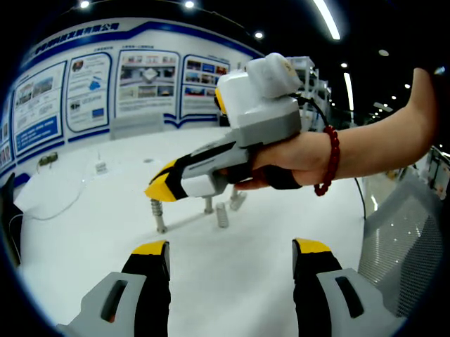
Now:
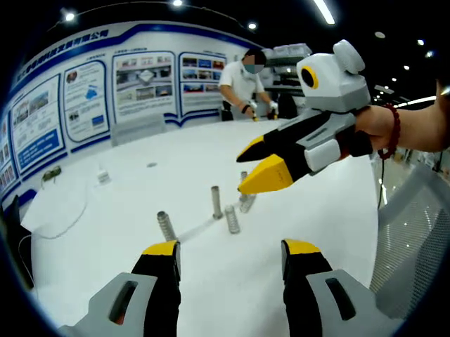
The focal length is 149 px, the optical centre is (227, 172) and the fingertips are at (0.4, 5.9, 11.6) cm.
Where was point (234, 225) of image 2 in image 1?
[224, 220]
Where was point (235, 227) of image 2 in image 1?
[224, 222]
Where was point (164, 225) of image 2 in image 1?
[157, 211]
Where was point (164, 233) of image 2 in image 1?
[155, 220]
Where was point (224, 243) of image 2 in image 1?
[213, 235]
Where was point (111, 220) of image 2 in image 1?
[104, 208]
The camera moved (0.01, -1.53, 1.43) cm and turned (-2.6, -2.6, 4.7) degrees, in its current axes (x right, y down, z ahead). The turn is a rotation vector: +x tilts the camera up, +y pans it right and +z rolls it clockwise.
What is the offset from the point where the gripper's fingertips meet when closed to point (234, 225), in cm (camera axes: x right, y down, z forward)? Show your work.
In image 1: (224, 220)
Lens distortion: small
Without the rotation = (224, 220) rotated by (2.6, 2.6, -4.7) degrees = (234, 212)
Parallax in y = 212 - 225 = -13 px
Pixels from centre = 212 - 172 = 40 px
Depth = (focal length · move down - pixels from centre · move ahead) / parallax = (149 · (-1.53) - 40 · 1.43) / (-13) = (-227.97 - 57.2) / (-13) = -285.17 / (-13) = 21.9 cm
Right of the camera ≈ 1.1 cm
Down from the camera ≈ 8.3 cm
From the fingertips = (right, down, depth) - fingertips = (1.1, 8.3, 21.9) - (0.4, 5.9, 11.6) = (0.7, 2.4, 10.3) cm
Would closing now pinch that exact spot? no
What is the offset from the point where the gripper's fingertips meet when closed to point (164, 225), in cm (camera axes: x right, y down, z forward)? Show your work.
In image 1: (157, 211)
Lens distortion: too large to triangulate
Depth by eye ≈ 17.0 cm
Right of the camera ≈ -8.1 cm
Down from the camera ≈ 6.9 cm
From the fingertips = (right, down, depth) - fingertips = (-8.1, 6.9, 17.0) - (0.4, 5.9, 11.6) = (-8.5, 1.0, 5.4) cm
Would closing now pinch that exact spot? no
